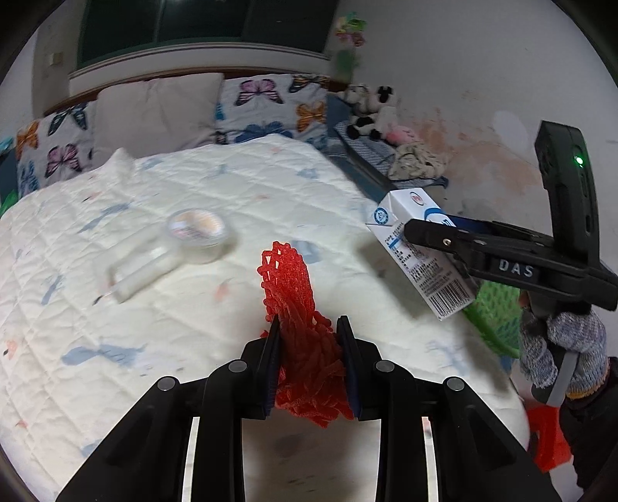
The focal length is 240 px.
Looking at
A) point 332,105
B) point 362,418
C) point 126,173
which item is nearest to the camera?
point 362,418

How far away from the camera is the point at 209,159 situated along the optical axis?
14.54 inches

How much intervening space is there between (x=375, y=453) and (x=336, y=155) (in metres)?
1.377

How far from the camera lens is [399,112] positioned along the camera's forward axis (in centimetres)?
108.3

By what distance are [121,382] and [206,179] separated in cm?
29.9

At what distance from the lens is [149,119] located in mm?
664

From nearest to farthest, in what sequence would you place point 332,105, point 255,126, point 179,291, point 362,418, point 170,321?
point 362,418
point 170,321
point 179,291
point 255,126
point 332,105

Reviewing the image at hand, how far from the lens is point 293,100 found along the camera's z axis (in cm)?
91.1

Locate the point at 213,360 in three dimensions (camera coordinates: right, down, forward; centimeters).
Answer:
(-7.4, 7.6, 16.4)

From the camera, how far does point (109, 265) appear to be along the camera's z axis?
0.190 meters

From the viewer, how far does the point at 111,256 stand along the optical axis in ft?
0.648

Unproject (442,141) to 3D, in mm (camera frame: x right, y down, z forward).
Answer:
(658, -595, 919)

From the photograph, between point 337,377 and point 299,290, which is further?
point 299,290

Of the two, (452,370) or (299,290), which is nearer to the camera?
(299,290)

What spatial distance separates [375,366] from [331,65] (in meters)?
2.118

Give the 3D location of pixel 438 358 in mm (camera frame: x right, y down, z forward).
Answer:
(132, 97, 202)

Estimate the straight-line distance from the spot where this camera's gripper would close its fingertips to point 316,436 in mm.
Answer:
93

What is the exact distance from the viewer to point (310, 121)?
39.79 inches

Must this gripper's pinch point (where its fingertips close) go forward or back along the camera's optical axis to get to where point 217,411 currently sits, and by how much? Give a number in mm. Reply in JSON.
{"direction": "back", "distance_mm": 78}

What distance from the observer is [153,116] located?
2.182 feet

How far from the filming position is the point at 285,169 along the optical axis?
38.8 cm

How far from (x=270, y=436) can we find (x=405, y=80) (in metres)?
1.528

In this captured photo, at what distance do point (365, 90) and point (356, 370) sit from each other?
1.473 meters

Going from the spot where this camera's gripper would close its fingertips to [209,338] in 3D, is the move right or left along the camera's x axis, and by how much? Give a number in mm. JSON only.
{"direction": "left", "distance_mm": 80}

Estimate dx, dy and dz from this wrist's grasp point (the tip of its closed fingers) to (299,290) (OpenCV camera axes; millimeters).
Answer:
(-5, -20, -3)

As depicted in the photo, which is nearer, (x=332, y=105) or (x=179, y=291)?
(x=179, y=291)

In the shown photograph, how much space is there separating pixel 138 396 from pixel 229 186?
0.291 metres
